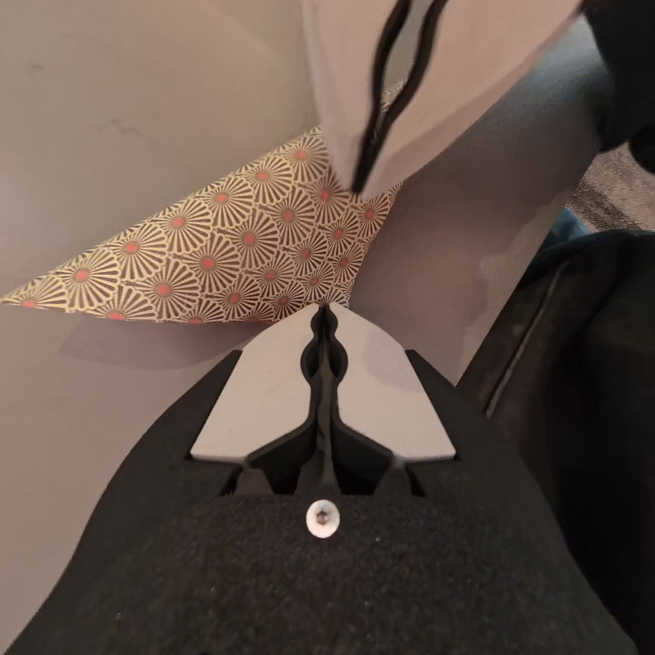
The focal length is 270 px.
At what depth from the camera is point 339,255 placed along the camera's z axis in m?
0.132

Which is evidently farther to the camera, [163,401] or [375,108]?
[163,401]

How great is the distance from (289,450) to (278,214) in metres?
0.089

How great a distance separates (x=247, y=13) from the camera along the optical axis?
164 mm

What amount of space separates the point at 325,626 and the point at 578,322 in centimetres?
26.3

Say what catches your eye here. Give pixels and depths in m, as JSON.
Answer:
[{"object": "pale table", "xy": [106, 106], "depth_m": 0.145}, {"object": "paper", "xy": [230, 248], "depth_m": 0.106}]

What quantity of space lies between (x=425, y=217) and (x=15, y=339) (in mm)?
216

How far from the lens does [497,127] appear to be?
0.179 m

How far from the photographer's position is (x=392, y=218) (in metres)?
0.160

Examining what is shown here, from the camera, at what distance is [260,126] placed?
15.6 cm

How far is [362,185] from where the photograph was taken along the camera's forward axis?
85 millimetres

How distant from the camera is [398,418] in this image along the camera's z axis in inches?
2.81

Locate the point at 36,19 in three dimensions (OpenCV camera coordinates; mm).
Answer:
(-154, -163, 145)

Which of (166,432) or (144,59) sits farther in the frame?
(144,59)

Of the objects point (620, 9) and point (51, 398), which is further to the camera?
point (620, 9)

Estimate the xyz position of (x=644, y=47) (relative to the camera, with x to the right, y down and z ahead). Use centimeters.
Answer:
(17.8, -15.7, 15.4)

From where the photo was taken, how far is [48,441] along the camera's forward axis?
12.2 centimetres

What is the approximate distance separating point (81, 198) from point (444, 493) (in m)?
0.194
